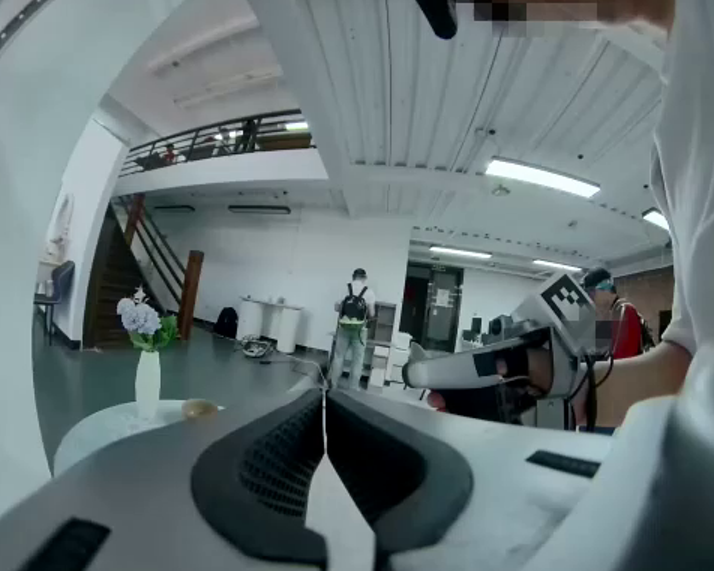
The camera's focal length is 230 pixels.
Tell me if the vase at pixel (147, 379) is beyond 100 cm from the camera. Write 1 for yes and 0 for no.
0
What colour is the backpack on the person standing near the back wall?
The backpack is black.
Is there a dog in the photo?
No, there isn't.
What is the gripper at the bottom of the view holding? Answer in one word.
Nothing
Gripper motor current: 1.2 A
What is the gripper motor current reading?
The gripper motor current is 1.2 A.
